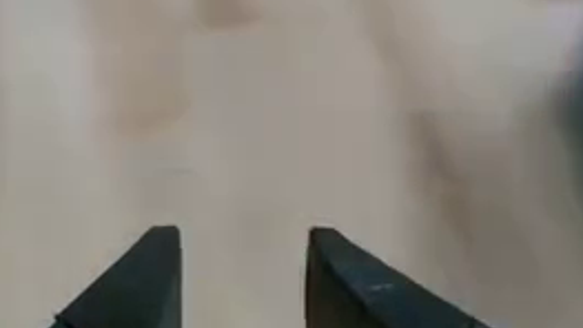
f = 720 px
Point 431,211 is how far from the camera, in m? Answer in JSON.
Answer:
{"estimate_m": 0.314}
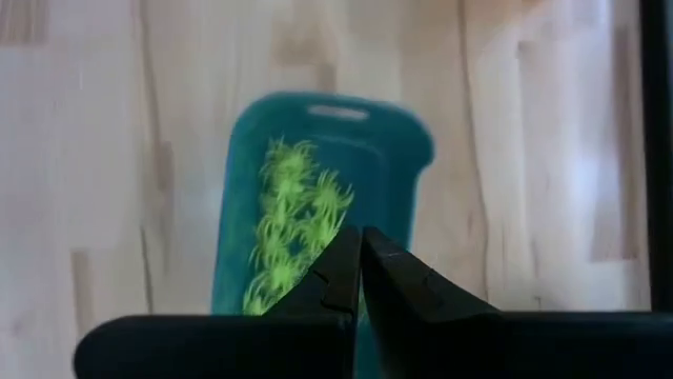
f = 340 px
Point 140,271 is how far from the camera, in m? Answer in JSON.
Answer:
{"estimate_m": 0.218}
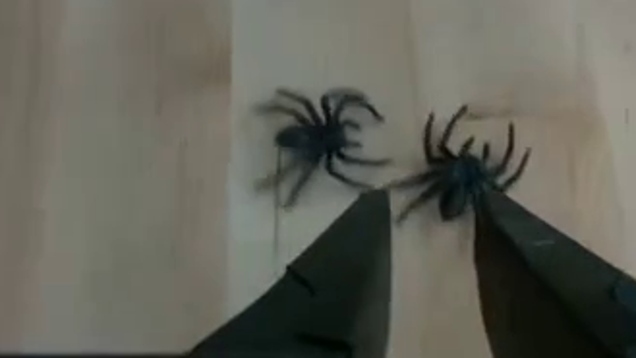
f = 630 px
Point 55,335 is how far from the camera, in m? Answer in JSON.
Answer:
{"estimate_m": 0.145}
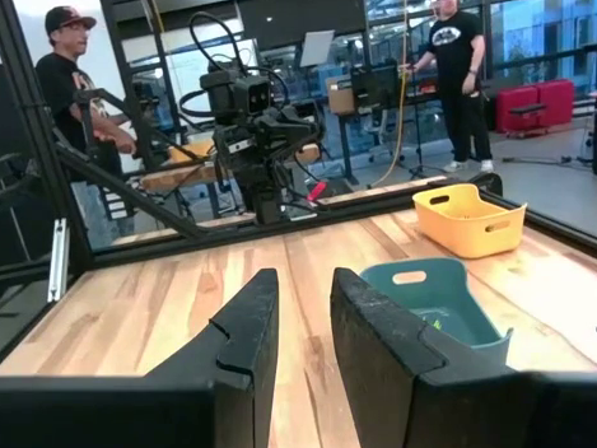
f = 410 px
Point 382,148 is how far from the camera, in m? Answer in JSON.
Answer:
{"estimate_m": 4.678}
